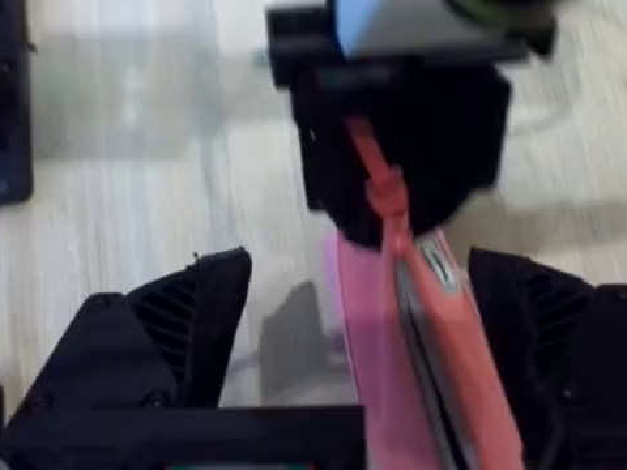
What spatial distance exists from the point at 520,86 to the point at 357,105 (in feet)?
0.68

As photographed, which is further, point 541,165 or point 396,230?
point 541,165

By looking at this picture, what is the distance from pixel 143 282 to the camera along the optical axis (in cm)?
35.3

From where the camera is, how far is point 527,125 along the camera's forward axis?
1.043 ft

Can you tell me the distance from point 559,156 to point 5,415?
425 millimetres

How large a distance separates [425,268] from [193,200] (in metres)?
0.19

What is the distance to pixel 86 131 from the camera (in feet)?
1.24

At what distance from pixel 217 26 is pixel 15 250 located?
0.23 metres

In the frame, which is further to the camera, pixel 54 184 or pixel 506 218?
pixel 54 184

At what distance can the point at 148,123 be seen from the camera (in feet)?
1.21

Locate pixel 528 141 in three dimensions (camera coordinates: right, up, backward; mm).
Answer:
(148, 64, -316)

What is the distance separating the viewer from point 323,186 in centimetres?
20.7

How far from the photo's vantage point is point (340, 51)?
158mm

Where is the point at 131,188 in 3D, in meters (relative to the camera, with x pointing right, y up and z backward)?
(-0.133, 0.034, -0.365)

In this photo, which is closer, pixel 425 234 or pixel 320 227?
pixel 425 234

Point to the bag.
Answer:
[423, 353]

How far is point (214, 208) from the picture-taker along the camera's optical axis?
0.35 metres

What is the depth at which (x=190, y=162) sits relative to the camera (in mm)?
359
